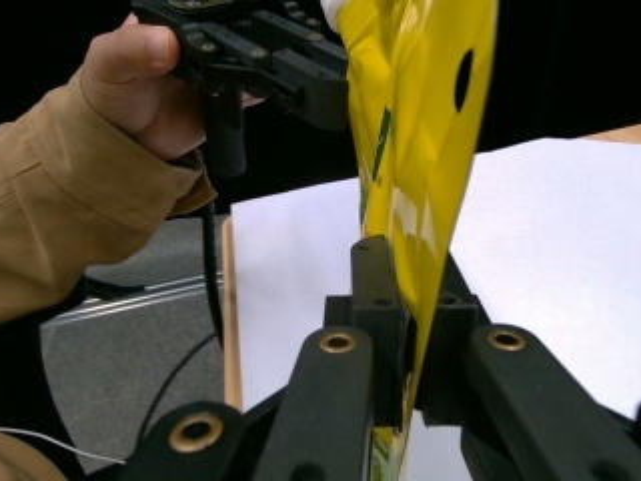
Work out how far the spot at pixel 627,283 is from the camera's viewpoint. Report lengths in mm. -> Maybe 332 millimetres.
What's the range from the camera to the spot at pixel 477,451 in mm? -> Depth: 71 millimetres.
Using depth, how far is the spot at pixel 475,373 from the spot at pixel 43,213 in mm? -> The distance is about 311 millimetres.
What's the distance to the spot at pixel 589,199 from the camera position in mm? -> I'd say 421 millimetres.
